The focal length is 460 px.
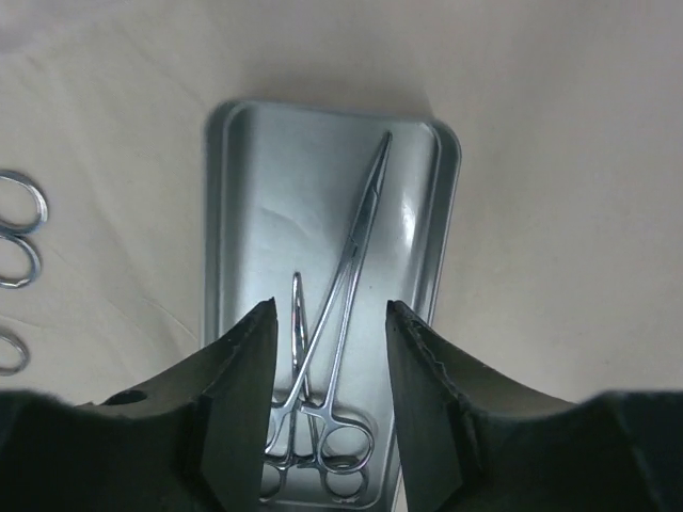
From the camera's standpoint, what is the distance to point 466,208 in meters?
0.189

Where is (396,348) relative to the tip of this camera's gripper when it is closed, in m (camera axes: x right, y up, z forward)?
(0.017, -0.006, -0.034)

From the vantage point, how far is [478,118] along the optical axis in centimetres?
17.8

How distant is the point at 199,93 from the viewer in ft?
0.573

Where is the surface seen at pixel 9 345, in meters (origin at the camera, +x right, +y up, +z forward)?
(-0.153, -0.041, 0.209)

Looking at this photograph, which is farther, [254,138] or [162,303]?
[162,303]

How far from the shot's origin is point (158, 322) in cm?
20.6

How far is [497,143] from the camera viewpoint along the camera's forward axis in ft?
0.594

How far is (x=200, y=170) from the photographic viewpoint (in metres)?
0.184

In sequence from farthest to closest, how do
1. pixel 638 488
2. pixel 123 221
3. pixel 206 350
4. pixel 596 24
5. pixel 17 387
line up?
1. pixel 17 387
2. pixel 123 221
3. pixel 596 24
4. pixel 206 350
5. pixel 638 488

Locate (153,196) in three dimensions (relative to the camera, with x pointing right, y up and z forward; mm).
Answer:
(-77, 24, 188)

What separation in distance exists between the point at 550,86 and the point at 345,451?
0.617 ft

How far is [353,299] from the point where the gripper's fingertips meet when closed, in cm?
5.4

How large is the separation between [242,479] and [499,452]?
5.7cm

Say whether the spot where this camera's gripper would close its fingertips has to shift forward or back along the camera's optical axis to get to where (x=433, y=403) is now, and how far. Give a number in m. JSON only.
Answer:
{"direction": "back", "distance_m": 0.076}

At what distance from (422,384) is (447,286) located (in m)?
0.121

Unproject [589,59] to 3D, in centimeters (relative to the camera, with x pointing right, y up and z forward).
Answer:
(9.2, 7.3, 17.2)

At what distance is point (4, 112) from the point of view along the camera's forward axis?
176 millimetres

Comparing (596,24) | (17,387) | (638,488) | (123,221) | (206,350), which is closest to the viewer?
(638,488)

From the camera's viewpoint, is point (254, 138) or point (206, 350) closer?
point (206, 350)

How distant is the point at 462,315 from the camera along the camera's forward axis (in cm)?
20.5

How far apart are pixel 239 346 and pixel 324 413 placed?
0.135 m

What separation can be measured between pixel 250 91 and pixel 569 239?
14.3 centimetres

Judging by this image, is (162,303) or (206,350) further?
(162,303)

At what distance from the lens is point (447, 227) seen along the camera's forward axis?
19.1cm

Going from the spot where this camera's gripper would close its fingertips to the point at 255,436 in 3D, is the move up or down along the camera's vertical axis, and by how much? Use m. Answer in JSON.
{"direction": "down", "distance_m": 0.023}
